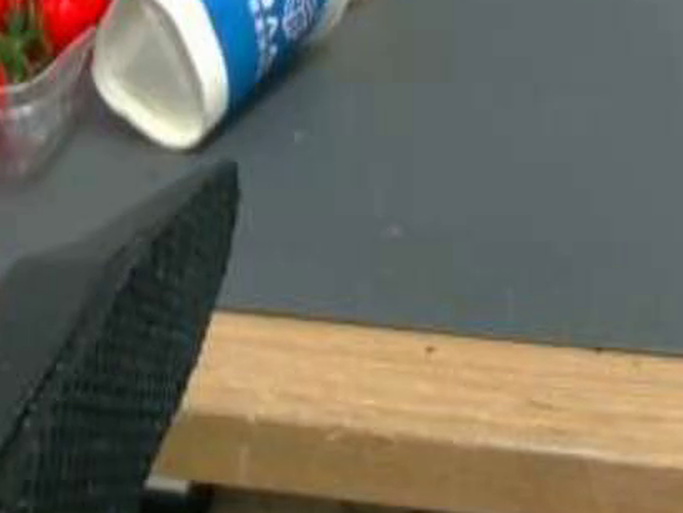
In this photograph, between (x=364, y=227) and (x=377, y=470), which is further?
(x=364, y=227)

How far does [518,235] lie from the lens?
28.0 cm

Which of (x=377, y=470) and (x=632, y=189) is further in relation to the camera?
(x=632, y=189)

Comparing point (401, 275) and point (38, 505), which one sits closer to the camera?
point (38, 505)

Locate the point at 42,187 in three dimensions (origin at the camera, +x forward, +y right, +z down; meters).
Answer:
(0.321, -0.109, -0.020)

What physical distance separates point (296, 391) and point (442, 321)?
0.047 metres

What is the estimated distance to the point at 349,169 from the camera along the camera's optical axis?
1.054 feet

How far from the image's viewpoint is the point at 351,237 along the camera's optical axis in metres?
0.285

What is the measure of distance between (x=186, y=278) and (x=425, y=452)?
122 mm

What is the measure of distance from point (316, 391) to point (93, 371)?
0.482ft

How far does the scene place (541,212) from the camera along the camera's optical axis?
0.290 metres

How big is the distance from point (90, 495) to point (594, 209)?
237 millimetres

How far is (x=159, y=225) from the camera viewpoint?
101 millimetres

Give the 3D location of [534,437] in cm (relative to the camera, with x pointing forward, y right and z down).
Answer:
(21.1, 5.2, 3.6)

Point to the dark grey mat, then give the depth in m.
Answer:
(558, 134), 0.335 m

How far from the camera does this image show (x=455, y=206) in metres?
0.296

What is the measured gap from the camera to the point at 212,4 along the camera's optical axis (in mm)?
324

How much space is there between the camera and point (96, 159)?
0.336 meters
